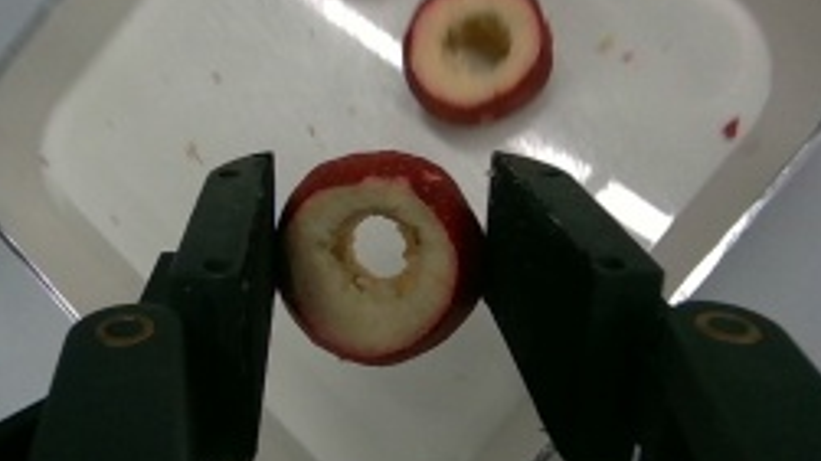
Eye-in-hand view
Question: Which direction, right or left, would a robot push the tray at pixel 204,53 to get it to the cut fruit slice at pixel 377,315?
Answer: Right

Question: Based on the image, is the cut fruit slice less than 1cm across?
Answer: No

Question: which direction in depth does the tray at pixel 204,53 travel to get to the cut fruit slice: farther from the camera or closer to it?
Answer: Closer

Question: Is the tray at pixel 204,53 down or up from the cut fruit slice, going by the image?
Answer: Up

